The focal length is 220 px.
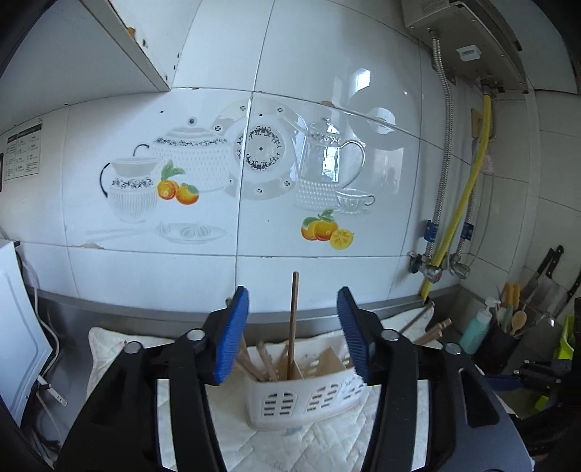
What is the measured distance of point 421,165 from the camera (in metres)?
0.390

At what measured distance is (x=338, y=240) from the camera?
38.3cm

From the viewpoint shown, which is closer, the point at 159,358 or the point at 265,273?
the point at 159,358

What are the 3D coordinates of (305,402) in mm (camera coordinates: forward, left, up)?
(235, -16, -221)

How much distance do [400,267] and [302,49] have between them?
466 millimetres

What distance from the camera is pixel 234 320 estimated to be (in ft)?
0.303

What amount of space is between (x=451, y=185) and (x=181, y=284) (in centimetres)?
61.0

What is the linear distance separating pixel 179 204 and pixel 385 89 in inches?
15.88

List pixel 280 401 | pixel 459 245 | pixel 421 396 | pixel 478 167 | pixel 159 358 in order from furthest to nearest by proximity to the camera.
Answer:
pixel 459 245
pixel 478 167
pixel 421 396
pixel 280 401
pixel 159 358

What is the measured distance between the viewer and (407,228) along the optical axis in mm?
423

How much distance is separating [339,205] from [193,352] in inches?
13.05

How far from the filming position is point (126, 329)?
291 mm

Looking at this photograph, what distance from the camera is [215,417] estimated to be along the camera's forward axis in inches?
9.71

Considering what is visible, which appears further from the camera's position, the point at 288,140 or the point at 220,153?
the point at 288,140

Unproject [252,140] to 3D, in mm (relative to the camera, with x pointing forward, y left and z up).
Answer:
(296, 57, 135)

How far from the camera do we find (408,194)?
1.310 feet

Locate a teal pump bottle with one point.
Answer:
[475, 329]

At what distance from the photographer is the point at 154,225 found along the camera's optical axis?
289 millimetres
